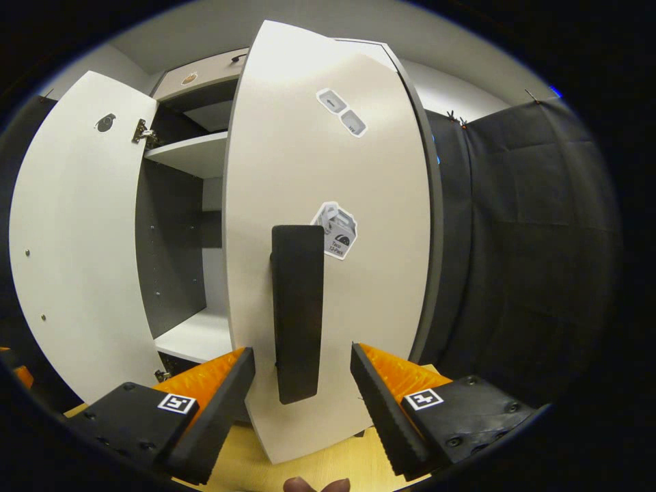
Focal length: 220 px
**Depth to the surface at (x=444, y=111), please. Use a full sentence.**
The camera sees the surface at (x=444, y=111) at a depth of 38 inches.

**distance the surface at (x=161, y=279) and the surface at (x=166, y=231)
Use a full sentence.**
Taking depth into account, the surface at (x=161, y=279) and the surface at (x=166, y=231) are 5 inches apart.

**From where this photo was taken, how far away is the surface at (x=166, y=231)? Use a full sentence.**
The distance from the camera to the surface at (x=166, y=231) comes out to 15 inches.

